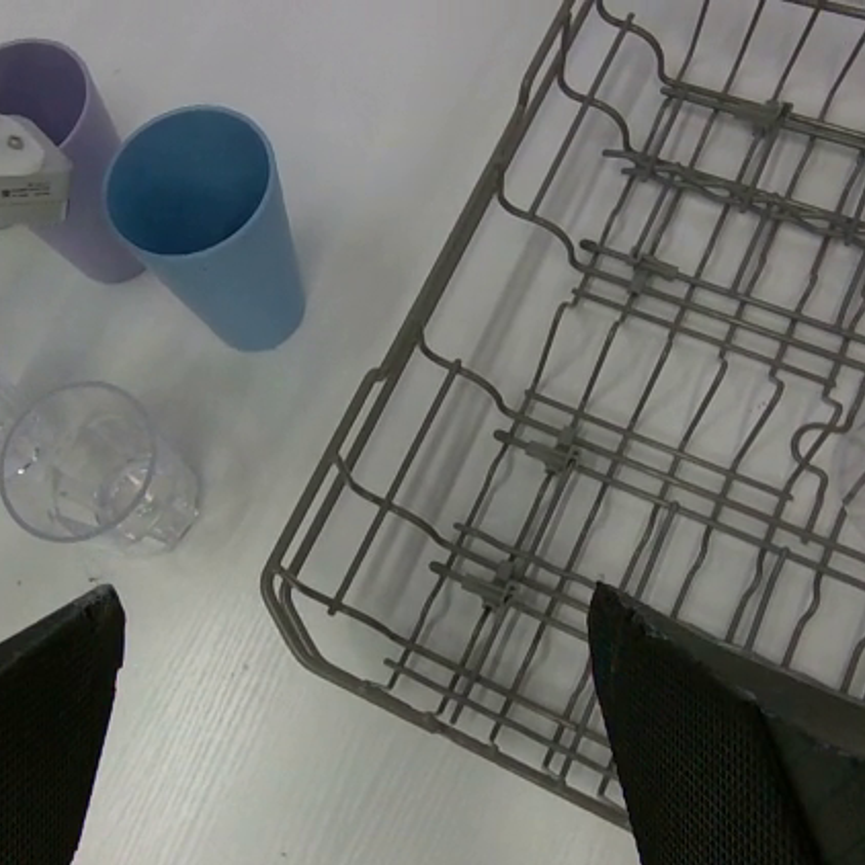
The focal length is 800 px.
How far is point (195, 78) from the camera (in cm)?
55.9
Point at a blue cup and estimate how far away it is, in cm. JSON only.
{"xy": [193, 193], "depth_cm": 43.6}
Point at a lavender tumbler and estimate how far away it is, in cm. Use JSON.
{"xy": [44, 80], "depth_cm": 44.0}
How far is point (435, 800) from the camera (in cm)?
40.8
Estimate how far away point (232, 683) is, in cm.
44.0
